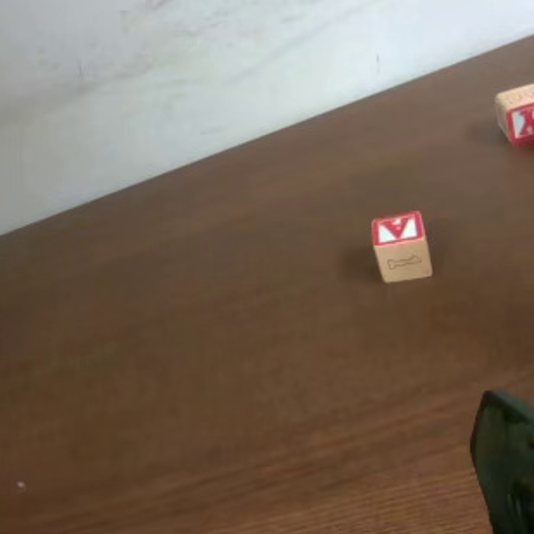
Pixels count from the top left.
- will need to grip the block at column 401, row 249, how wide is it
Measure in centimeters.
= 3.0
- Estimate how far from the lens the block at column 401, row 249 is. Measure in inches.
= 13.3
